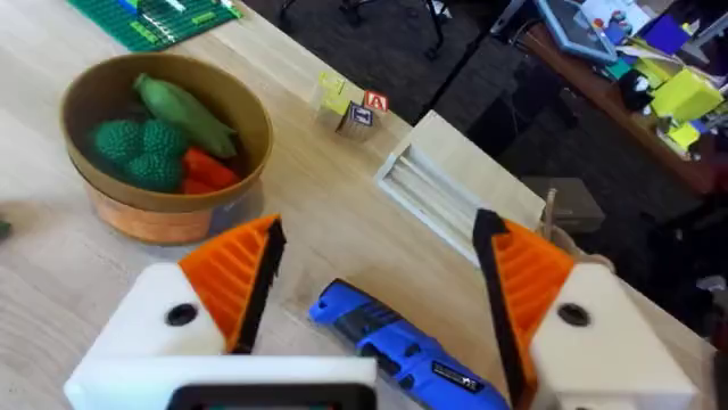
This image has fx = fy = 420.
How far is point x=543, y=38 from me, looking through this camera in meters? 1.2 m
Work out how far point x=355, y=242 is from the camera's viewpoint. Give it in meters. 0.4 m
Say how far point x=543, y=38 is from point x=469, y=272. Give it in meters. 1.0 m
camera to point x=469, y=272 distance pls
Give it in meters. 0.5 m
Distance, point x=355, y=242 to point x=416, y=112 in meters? 1.7 m
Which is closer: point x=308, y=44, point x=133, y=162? point x=133, y=162
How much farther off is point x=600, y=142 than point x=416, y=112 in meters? 0.6 m
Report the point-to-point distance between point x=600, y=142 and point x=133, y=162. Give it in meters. 2.9 m
